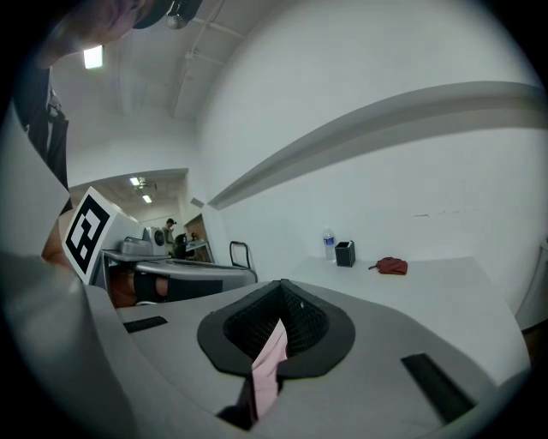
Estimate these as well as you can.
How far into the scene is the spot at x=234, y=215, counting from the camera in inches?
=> Around 60 inches.
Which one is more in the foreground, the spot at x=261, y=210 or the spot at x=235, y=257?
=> The spot at x=261, y=210.
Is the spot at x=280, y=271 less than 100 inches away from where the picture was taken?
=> Yes.
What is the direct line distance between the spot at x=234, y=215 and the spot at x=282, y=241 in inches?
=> Around 31 inches.
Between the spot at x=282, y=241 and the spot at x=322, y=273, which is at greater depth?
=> The spot at x=282, y=241.
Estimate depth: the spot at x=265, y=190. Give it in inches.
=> Around 41 inches.
